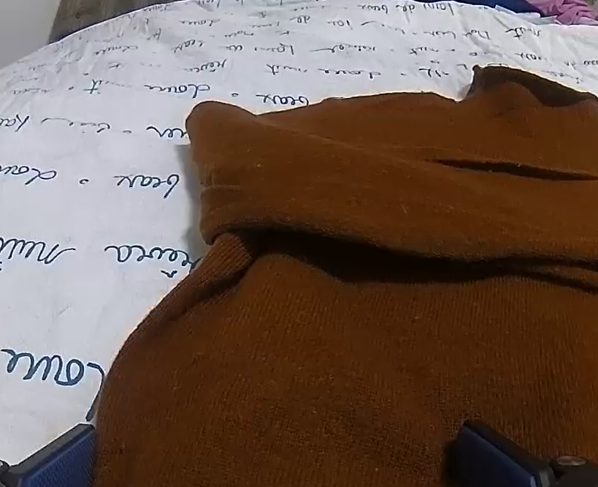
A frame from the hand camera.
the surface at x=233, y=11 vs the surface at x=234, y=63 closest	the surface at x=234, y=63
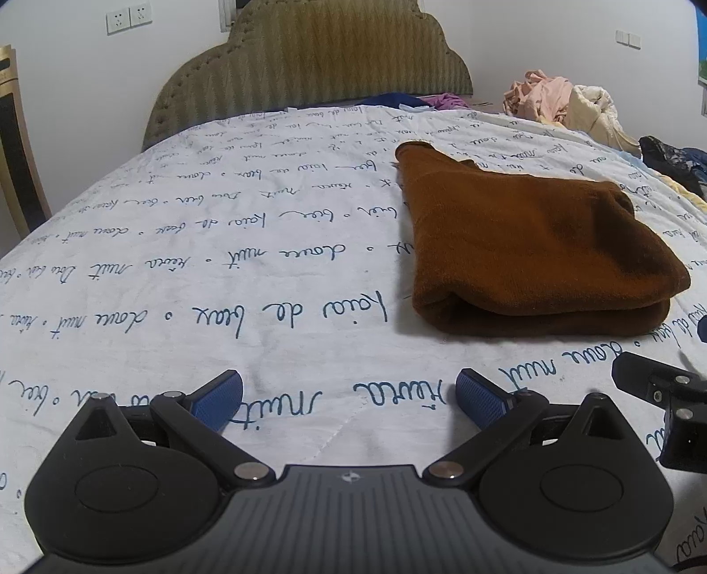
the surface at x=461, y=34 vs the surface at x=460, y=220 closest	the surface at x=460, y=220
